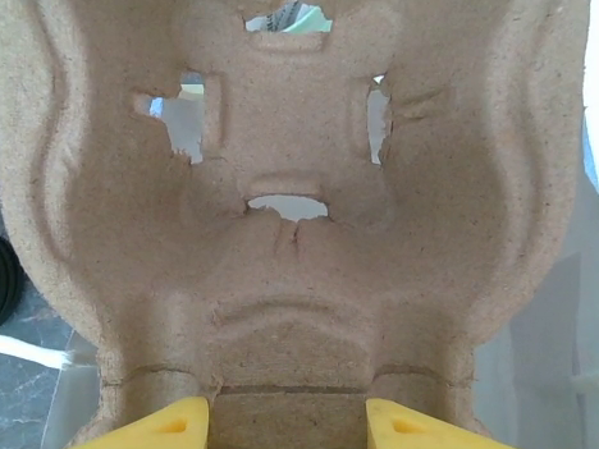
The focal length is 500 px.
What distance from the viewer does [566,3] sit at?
0.08 meters

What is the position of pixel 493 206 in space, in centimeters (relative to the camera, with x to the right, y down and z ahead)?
(3.6, -0.3, 9.4)

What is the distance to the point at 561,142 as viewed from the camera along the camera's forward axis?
8.8 cm

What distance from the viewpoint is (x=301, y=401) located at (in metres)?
0.09

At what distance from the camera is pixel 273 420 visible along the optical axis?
0.300ft

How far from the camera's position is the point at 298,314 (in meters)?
0.09

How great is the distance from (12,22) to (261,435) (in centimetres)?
8.3

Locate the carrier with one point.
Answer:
(287, 189)

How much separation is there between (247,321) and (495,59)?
0.214 ft

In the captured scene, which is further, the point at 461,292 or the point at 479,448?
the point at 461,292

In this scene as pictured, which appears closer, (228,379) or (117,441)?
(117,441)

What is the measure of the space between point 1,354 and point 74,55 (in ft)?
1.31

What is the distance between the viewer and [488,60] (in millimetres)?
90

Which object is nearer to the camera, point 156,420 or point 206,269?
point 156,420

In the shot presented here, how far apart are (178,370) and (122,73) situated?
59mm

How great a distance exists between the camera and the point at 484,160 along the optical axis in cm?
9.4

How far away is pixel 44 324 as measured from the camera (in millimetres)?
404

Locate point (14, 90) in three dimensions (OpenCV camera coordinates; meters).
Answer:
(-0.048, -0.022, 0.083)
